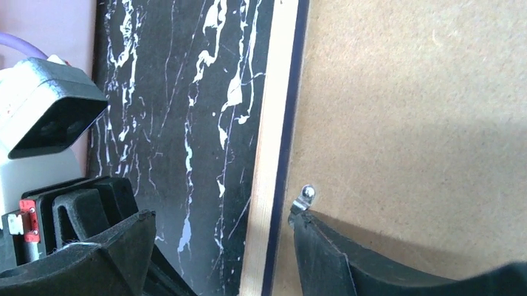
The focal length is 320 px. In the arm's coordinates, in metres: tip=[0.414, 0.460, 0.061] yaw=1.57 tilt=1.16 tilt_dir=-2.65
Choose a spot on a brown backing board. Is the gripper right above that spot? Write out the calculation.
Brown backing board: pixel (421, 151)
Spot straight below the gripper: (259, 216)
Error right in the picture: about 0.077 m
Error up in the picture: about 0.025 m
Picture right, in the arm's axes = (cos(yaw), sin(yaw)) = (cos(1.57), sin(1.57)) = (0.001, 1.000)
Picture up, in the arm's axes = (-sin(yaw), cos(yaw)) = (-1.000, 0.001)
Move = error right * picture right + error up * picture up = 0.077 * (0.001, 1.000) + 0.025 * (-1.000, 0.001) = (-0.025, 0.077) m
Target = tip + move = (0.414, 0.460) + (-0.025, 0.077) = (0.389, 0.537) m
Length of the move = sqrt((-0.025)^2 + 0.077^2) = 0.081 m
Lined up (within 0.02 m)? 0.081 >= 0.02, so no
